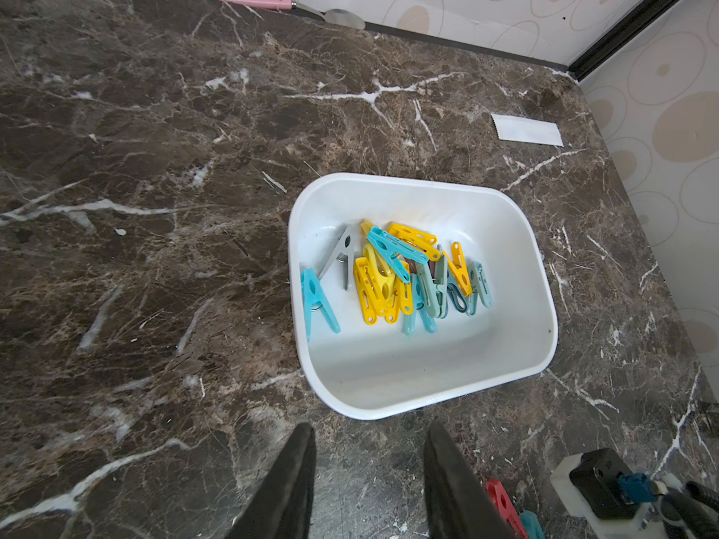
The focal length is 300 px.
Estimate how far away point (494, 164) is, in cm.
41.3
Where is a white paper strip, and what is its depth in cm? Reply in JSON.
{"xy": [521, 130], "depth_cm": 45.9}
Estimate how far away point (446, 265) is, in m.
0.29
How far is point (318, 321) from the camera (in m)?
0.25
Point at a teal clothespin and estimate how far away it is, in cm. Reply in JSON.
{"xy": [311, 289], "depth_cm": 25.0}
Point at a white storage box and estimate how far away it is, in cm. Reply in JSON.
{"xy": [377, 373], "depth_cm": 26.2}
